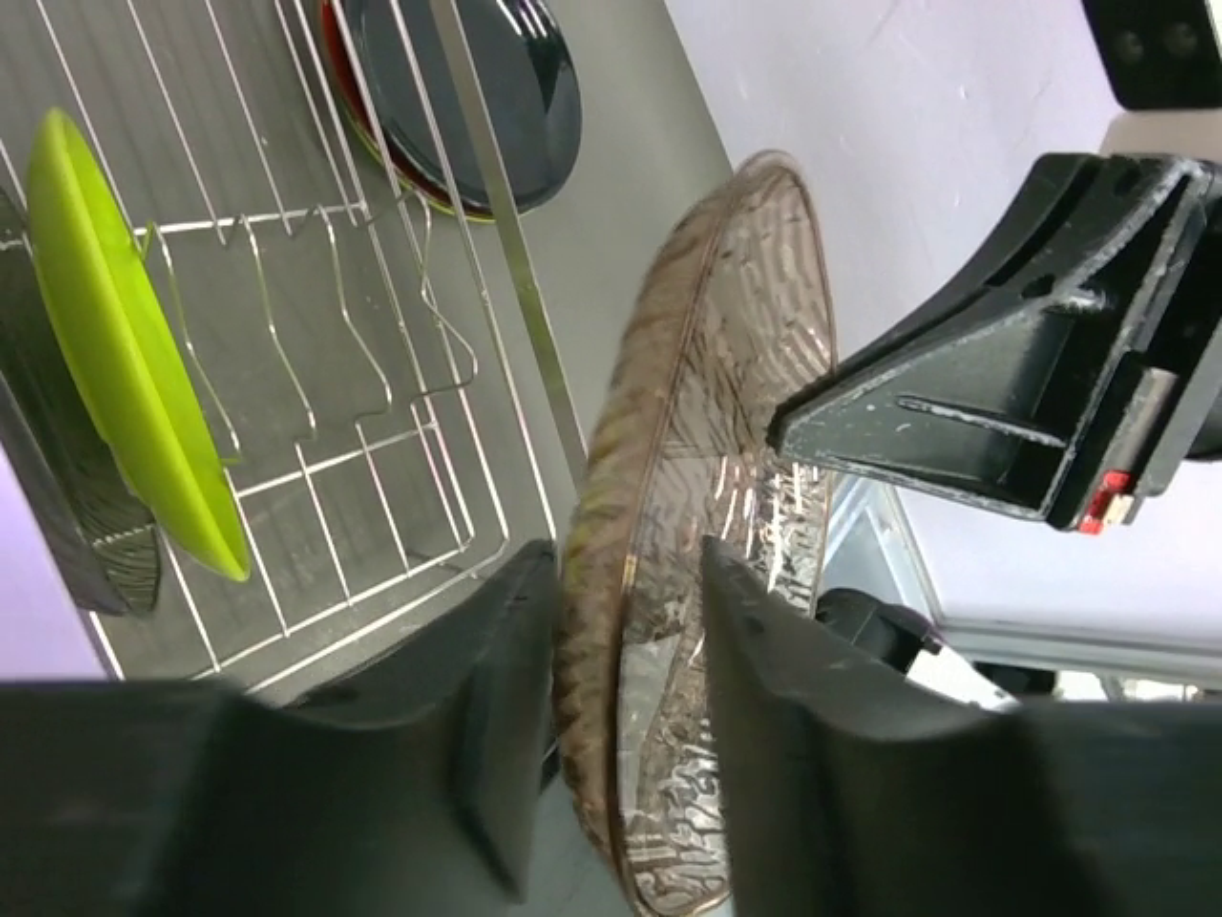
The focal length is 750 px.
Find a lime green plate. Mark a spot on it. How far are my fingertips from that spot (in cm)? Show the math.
Where the fingertips would meet: pixel (625, 556), depth ≈ 14.9 cm
Lime green plate: pixel (100, 297), depth ≈ 17.3 cm
Forward = object depth − fingertip depth = 17.3 − 14.9 = 2.4 cm
Right of the fingertips ≈ -12.3 cm
Down from the fingertips ≈ -5.7 cm
Straight-line distance = √(forward² + right² + down²) = √(2.4² + (-12.3)² + (-5.7)²) = 13.8 cm
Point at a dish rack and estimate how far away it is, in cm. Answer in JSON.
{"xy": [329, 304], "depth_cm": 36.1}
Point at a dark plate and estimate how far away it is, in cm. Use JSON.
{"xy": [524, 65], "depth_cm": 42.7}
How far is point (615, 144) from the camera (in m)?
0.506
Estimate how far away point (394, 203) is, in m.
0.386
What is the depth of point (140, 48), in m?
0.310
